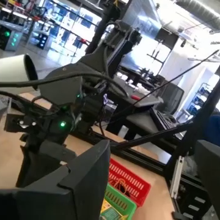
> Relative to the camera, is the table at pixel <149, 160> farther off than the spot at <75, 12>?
Nope
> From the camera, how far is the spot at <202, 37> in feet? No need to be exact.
14
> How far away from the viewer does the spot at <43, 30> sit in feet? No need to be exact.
16
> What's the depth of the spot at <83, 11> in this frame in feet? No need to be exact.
15
